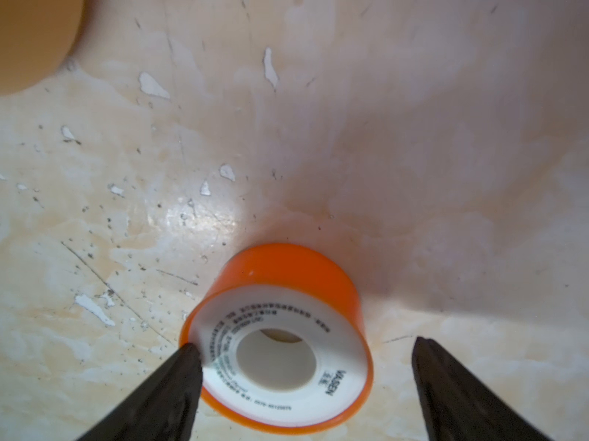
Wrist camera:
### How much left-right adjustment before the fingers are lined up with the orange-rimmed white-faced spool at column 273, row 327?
0.013 meters left to line up with the orange-rimmed white-faced spool at column 273, row 327.

